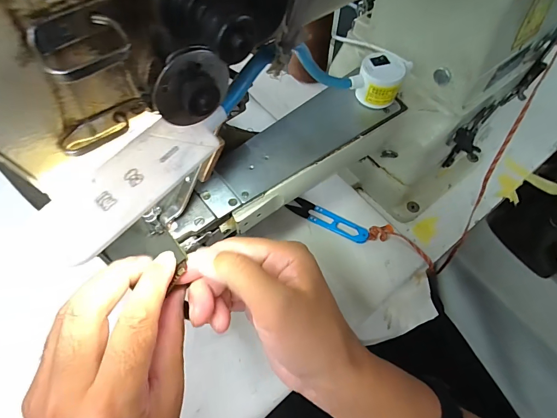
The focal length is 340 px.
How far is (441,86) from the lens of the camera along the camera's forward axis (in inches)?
11.51

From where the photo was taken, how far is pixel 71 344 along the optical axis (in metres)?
0.172

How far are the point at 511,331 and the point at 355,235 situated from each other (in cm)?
42.9

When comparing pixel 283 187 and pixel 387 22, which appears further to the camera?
pixel 387 22

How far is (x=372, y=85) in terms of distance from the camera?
27.9 centimetres

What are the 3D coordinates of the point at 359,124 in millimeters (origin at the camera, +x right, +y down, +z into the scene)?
(70, -73, 293)

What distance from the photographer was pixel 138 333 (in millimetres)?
181

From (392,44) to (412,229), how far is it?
0.213 m

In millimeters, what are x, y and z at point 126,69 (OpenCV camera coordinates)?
(-50, -45, 113)

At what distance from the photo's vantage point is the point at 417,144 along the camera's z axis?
0.323 m

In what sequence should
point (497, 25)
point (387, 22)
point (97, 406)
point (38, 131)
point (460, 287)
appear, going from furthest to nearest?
point (460, 287)
point (387, 22)
point (497, 25)
point (97, 406)
point (38, 131)

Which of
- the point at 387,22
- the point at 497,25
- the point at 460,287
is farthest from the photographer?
the point at 460,287

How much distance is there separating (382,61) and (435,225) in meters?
0.220

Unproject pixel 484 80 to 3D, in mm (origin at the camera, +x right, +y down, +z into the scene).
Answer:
(174, -108, 284)

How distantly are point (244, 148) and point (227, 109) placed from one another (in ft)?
0.425

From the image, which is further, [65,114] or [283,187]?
[283,187]

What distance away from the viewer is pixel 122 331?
18.2cm

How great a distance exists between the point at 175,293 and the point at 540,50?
383mm

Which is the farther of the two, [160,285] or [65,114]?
[160,285]

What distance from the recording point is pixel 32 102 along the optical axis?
101 mm

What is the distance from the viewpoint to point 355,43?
1.106 ft

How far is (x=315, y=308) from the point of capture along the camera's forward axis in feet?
0.685

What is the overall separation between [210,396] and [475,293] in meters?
0.528
